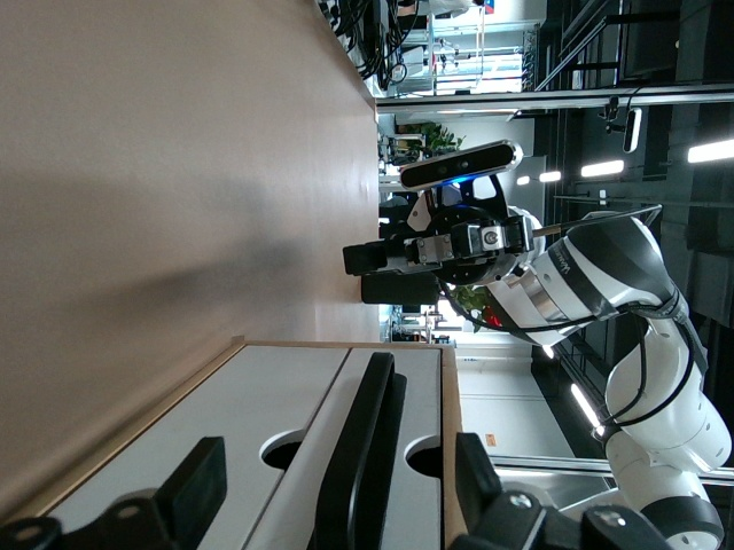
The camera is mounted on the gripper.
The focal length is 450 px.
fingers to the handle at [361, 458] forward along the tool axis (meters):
0.020
